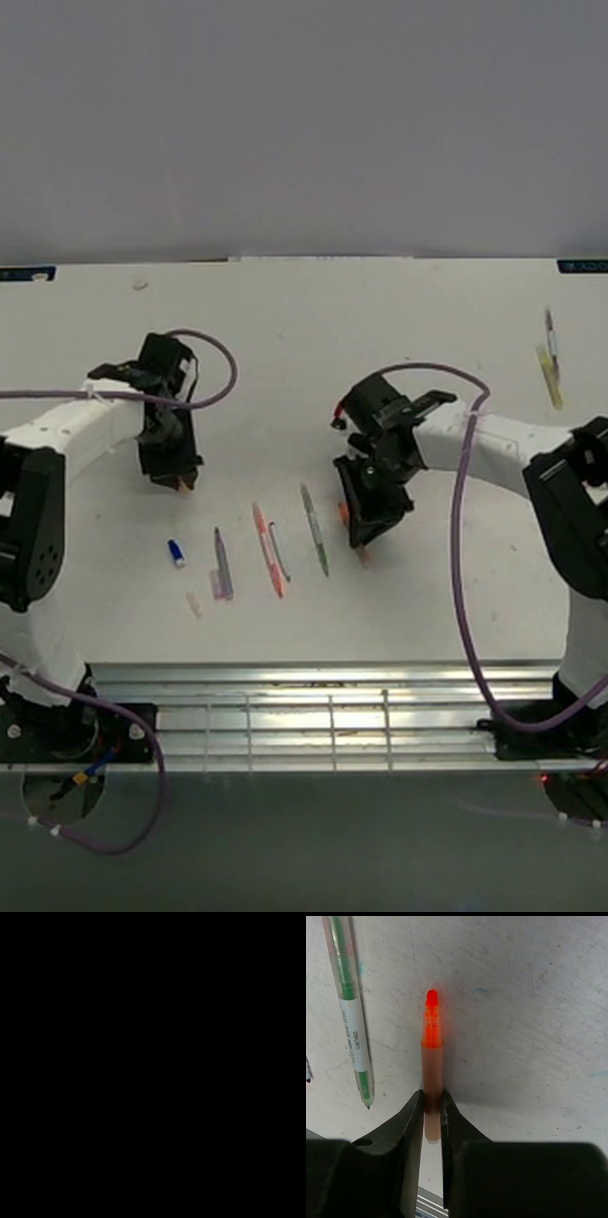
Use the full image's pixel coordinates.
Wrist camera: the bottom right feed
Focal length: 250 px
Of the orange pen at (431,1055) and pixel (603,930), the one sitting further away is the orange pen at (431,1055).
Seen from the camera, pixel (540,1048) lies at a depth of 10.9 cm.
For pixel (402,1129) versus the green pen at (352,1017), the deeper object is the green pen at (352,1017).
